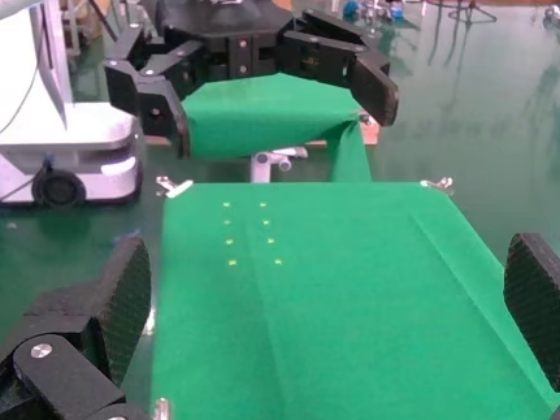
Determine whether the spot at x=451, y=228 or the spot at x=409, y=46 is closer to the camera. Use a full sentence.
Of the spot at x=451, y=228 and the spot at x=409, y=46, nearest the camera position is the spot at x=451, y=228.

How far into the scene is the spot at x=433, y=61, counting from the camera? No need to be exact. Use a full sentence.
In camera coordinates, the spot at x=433, y=61 has a depth of 3.7 m.

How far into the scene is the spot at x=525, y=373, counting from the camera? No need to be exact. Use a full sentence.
Measured from the camera, the spot at x=525, y=373 is 0.7 m away.

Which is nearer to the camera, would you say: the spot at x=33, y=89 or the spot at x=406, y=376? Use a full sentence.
Of the two, the spot at x=33, y=89 and the spot at x=406, y=376, the one nearest the camera is the spot at x=406, y=376.

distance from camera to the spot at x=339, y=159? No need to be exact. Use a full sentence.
Measured from the camera, the spot at x=339, y=159 is 1.5 m away.

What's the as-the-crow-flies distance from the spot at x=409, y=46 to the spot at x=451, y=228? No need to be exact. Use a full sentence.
The vector from the spot at x=409, y=46 to the spot at x=451, y=228 has a length of 3.2 m.

